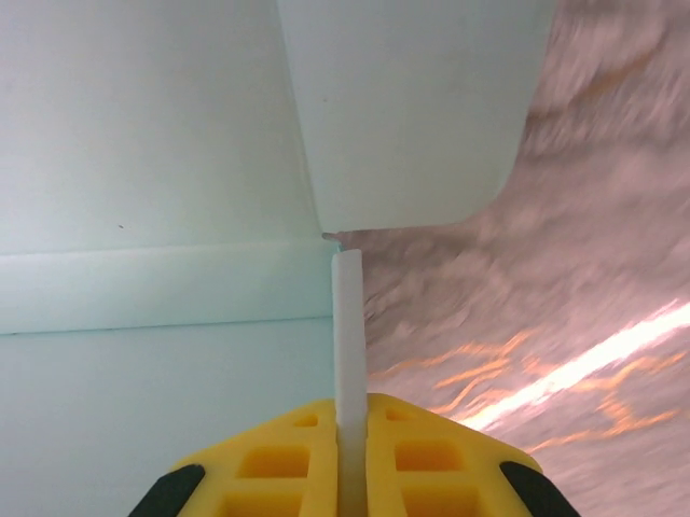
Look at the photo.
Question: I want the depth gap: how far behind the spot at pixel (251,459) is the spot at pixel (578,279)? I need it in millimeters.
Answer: ~41mm

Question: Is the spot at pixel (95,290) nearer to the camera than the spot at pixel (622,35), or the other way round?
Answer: the spot at pixel (622,35)

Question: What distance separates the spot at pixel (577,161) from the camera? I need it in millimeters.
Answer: ~102mm

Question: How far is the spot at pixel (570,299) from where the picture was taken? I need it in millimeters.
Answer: ~112mm

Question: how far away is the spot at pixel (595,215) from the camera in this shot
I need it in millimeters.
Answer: ~104mm

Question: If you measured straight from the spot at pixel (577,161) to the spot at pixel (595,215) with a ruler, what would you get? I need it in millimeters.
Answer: ~15mm

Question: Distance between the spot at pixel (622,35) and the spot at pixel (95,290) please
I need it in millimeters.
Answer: ~152mm

